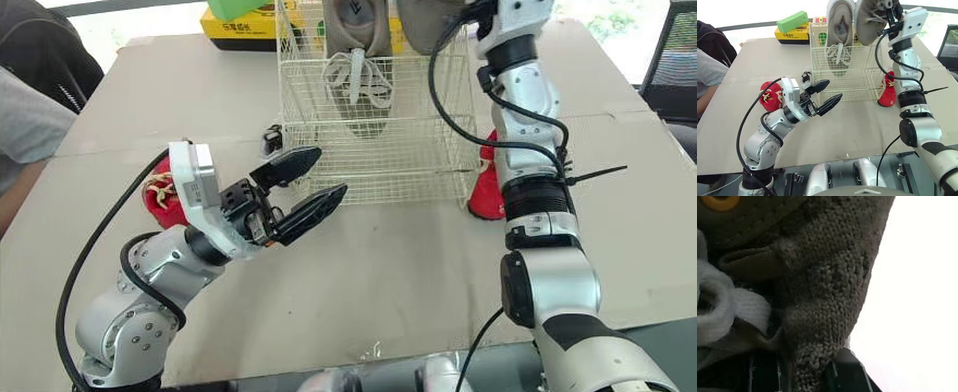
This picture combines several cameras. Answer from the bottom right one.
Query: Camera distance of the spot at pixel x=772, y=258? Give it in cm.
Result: approximately 7.3 cm
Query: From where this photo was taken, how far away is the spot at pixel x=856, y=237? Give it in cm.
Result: approximately 7.6 cm
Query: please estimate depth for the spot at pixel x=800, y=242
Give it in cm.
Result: approximately 7.3 cm
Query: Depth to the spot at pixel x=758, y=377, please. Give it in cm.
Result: approximately 7.3 cm
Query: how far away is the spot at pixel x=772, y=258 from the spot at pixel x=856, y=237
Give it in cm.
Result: approximately 1.8 cm
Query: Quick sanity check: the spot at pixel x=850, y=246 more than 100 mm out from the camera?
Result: no
